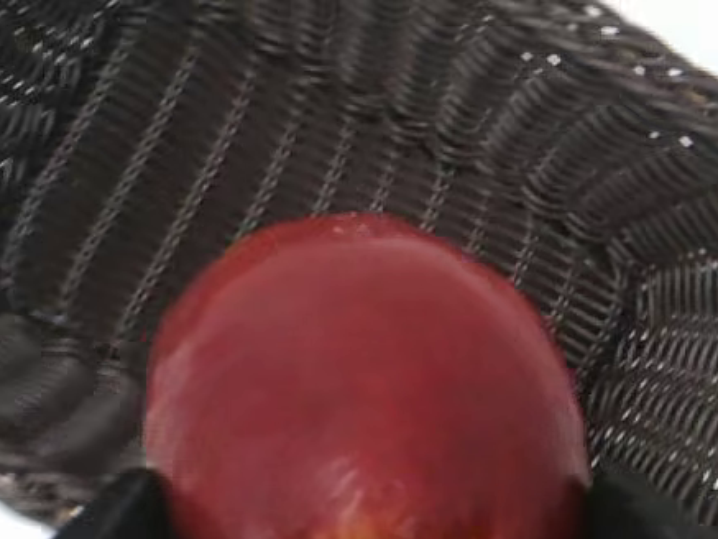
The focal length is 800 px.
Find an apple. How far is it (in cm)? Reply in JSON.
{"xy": [367, 444], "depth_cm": 9.6}
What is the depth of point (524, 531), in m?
0.102
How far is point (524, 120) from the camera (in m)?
0.281
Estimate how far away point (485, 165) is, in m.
0.309
